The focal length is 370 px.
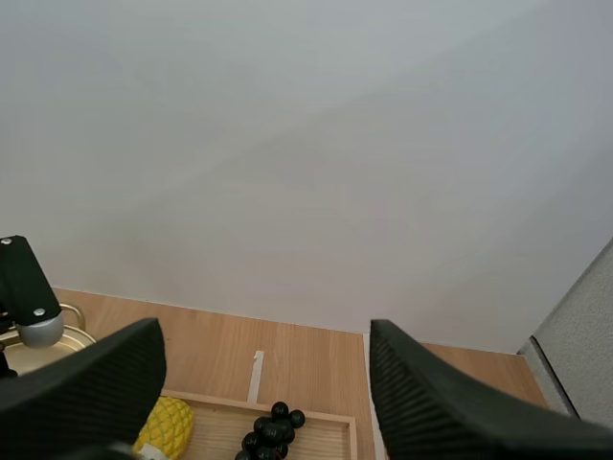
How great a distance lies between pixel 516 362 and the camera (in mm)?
593

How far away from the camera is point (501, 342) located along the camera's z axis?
1.951 ft

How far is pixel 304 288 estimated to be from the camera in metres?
0.541

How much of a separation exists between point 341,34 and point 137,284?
439mm

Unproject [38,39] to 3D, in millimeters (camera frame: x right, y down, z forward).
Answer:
(-258, -186, 352)

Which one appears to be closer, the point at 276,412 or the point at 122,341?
the point at 122,341

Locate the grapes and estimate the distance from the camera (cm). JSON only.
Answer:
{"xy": [270, 436], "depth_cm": 38.7}

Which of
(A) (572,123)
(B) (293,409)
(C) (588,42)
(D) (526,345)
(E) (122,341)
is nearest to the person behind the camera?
(E) (122,341)

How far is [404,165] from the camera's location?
1.375 ft

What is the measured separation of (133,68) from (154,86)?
24 mm

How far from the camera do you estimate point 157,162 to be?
1.404 ft

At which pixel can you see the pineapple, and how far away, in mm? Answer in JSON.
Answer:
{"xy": [168, 422], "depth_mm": 375}

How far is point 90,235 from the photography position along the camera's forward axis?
49.8 centimetres

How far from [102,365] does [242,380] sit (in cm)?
44.5

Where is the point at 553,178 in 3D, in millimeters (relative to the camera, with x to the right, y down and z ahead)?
(280, -63, 422)

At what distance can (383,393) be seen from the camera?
98 mm

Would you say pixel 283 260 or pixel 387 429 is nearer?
pixel 387 429

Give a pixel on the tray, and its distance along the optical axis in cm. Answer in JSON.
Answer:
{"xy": [316, 417], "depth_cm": 44.8}

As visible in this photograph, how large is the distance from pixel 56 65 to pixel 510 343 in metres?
0.711

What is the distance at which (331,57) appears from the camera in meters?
0.353
